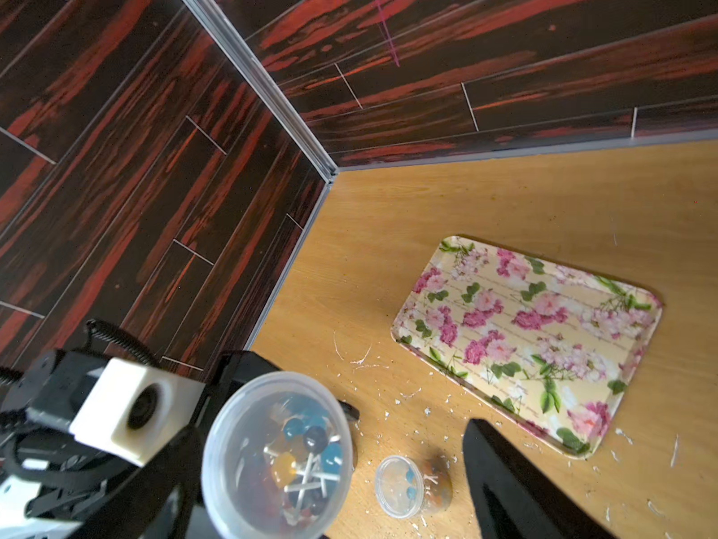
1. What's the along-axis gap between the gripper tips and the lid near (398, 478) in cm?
14.2
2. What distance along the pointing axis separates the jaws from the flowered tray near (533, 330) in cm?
28.2
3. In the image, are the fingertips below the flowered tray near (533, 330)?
yes
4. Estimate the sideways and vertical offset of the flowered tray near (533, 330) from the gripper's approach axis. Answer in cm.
right: 28.5; down: 17.5
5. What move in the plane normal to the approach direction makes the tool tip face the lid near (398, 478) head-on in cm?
right: 7.8; down: 26.1
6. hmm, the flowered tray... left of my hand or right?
right
